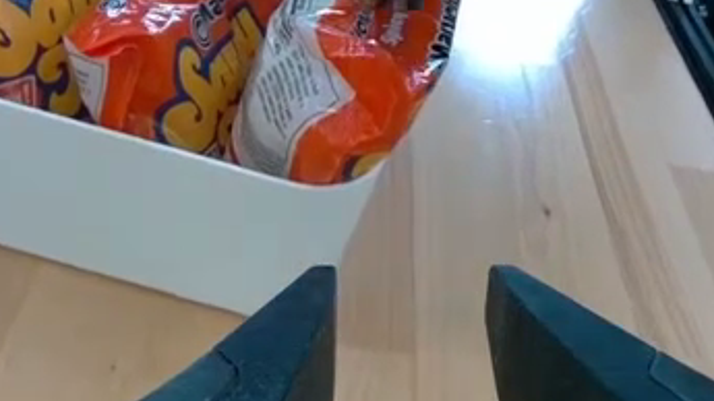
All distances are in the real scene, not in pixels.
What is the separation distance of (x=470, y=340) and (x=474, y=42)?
0.215m

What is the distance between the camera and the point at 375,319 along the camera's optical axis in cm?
26.1

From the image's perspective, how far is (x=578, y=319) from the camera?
0.278ft

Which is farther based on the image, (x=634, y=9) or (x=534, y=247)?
(x=634, y=9)

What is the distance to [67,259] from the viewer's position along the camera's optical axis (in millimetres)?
245

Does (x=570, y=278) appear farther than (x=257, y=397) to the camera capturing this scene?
Yes

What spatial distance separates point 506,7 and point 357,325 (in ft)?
0.927

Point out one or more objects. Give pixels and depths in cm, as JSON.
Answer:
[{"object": "red noodle packet", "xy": [346, 58], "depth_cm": 17.5}]

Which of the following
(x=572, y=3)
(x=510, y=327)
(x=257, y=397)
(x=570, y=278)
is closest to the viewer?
(x=257, y=397)

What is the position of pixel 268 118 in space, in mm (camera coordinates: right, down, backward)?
(-26, -24, -195)

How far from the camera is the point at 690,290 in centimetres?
30.4

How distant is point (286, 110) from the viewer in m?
0.189

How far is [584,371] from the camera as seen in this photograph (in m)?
0.072

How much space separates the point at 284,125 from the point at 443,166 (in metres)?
0.152

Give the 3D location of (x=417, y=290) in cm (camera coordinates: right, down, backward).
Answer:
(2.4, 3.6, -27.5)

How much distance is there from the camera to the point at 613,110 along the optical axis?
0.391 metres

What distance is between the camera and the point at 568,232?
0.315 m

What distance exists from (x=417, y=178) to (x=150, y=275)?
5.30 inches
